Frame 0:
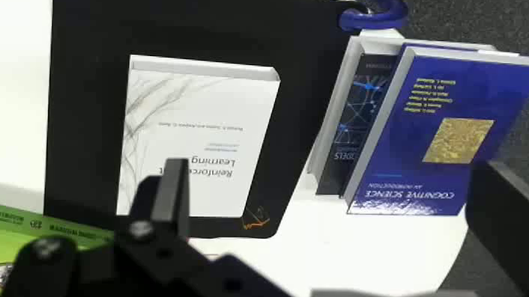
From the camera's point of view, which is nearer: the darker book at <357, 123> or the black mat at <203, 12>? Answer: The black mat
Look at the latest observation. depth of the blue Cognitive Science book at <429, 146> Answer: Approx. 70.9 cm
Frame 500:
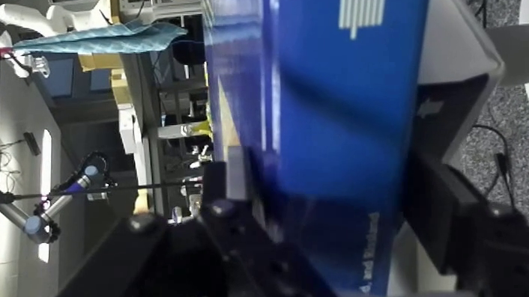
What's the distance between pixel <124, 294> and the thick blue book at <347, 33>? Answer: Approx. 6.9 cm
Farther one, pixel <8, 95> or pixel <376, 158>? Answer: Pixel <8, 95>
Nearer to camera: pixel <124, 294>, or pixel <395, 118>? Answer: Pixel <124, 294>
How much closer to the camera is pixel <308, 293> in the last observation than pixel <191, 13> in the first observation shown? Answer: 49.6 cm
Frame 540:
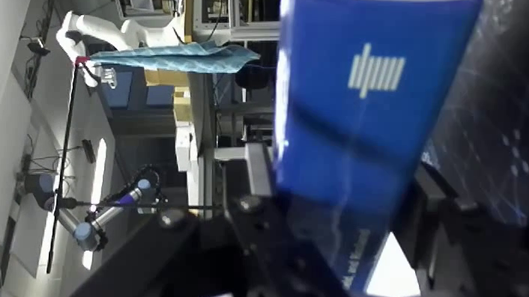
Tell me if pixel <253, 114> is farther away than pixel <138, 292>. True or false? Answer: True
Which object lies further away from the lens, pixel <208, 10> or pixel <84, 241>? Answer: Pixel <84, 241>
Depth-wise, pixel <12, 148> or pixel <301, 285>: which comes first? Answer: Pixel <301, 285>
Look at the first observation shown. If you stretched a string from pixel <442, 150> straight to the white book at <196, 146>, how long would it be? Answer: Approx. 33.4 cm
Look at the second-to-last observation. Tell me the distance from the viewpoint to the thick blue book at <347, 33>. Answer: Approx. 10.9 cm
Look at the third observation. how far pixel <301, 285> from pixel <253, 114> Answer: Approx. 535.4 cm
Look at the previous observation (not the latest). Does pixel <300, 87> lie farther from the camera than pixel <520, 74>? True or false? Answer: False
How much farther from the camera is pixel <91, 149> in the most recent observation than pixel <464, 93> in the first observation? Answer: 425.7 cm
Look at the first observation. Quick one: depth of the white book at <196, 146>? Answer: Approx. 66.5 cm
